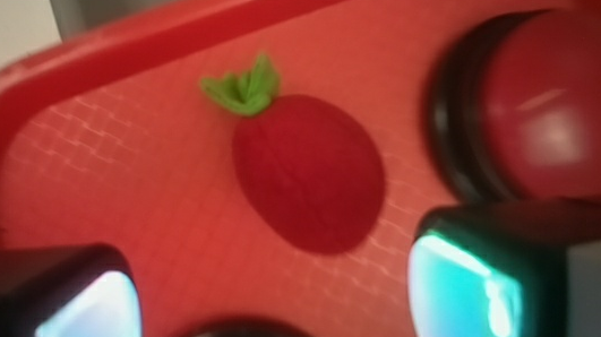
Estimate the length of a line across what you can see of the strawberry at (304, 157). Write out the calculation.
Actual size ≈ 6.7 cm
Edges: (262, 54), (343, 251)
Size in pixels = √((343 - 262)² + (251 - 54)²) = 213 px
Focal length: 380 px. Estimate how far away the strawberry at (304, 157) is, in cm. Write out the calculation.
Distance = focal length × actual size / size in pixels = 380 × 6.7 / 213 = 12.0 cm
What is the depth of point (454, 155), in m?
0.137
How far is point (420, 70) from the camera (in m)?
0.153
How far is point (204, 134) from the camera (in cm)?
14.9
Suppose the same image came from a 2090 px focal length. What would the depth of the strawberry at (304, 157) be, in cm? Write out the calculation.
Distance = focal length × actual size / size in pixels = 2090 × 6.7 / 213 = 65.7 cm
